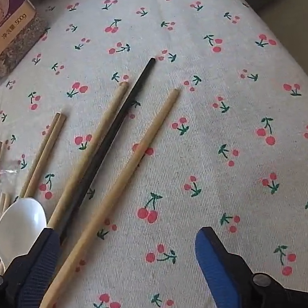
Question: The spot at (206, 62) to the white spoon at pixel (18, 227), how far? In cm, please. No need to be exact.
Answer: 17

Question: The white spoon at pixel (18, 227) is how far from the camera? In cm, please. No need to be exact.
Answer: 15

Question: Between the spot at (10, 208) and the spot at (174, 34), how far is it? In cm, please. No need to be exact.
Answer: 18

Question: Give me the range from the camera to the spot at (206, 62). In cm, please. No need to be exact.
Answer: 16

